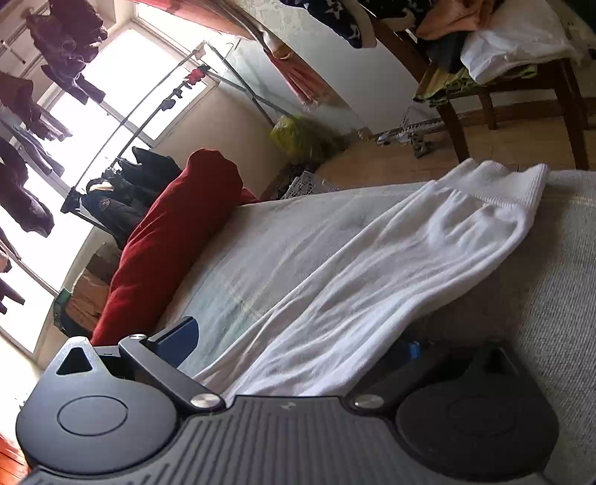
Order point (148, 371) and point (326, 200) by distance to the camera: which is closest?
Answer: Point (148, 371).
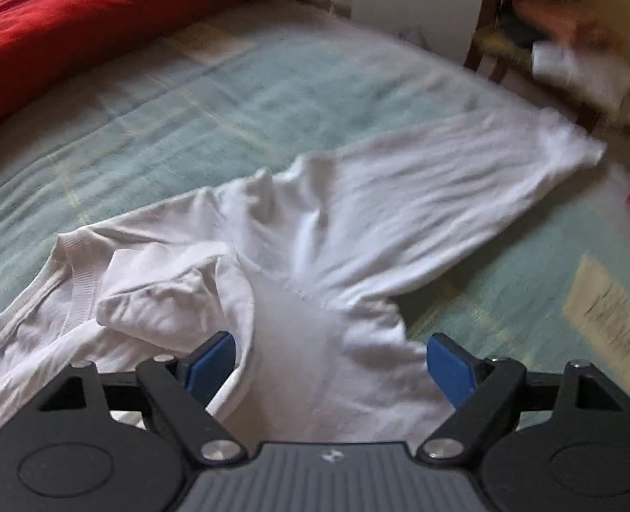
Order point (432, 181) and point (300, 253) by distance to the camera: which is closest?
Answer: Point (300, 253).
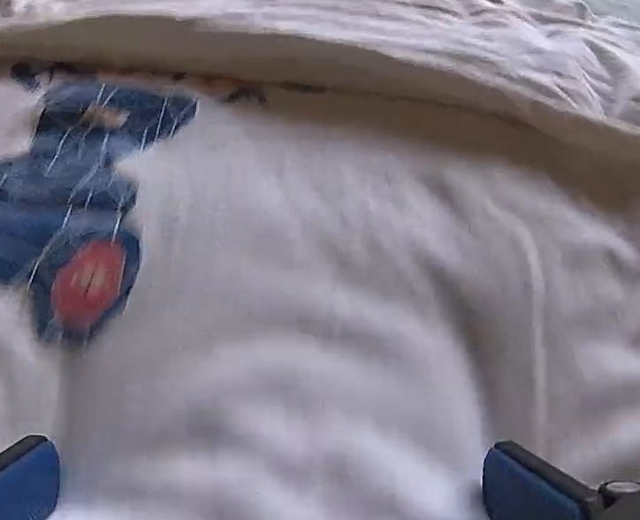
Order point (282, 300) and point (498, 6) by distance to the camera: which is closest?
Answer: Point (282, 300).
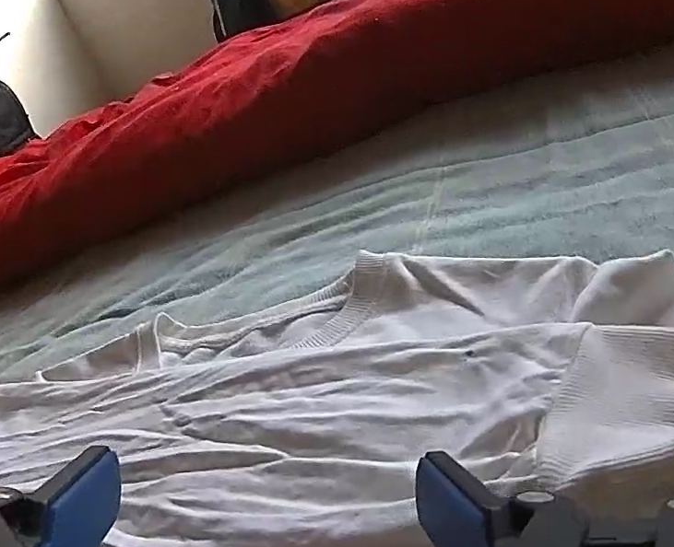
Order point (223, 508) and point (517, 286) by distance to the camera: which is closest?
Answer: Point (223, 508).
